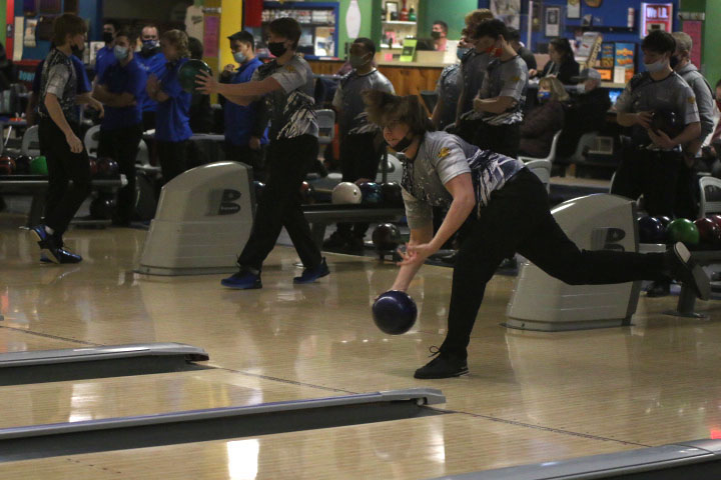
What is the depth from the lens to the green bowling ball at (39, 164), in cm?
1829.7
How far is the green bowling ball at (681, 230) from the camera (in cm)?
1241.4
